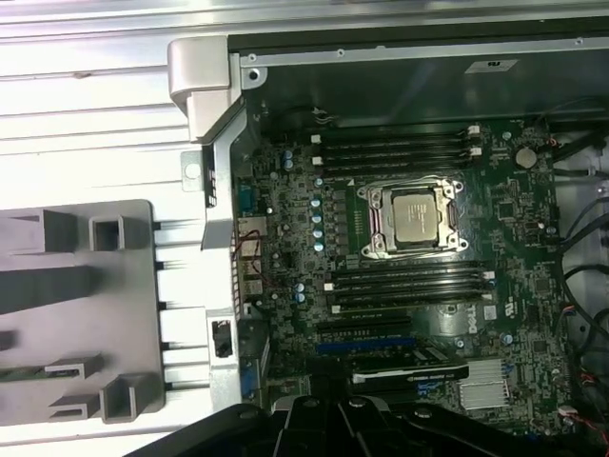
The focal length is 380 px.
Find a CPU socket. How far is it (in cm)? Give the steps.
Pixel: (413, 213)
Edges: (369, 221), (456, 214)
Span in pixels = sqrt((456 - 369)^2 + (221 - 214)^2) = 87 px
True span: about 8.2 cm
Depth = focal length * true span / span in pixels = 380 * 8.2 / 87 = 35.8 cm
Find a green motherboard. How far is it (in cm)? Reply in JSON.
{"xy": [401, 243], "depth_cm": 35.4}
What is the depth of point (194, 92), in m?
0.211
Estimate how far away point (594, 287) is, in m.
0.362
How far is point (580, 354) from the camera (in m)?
0.357
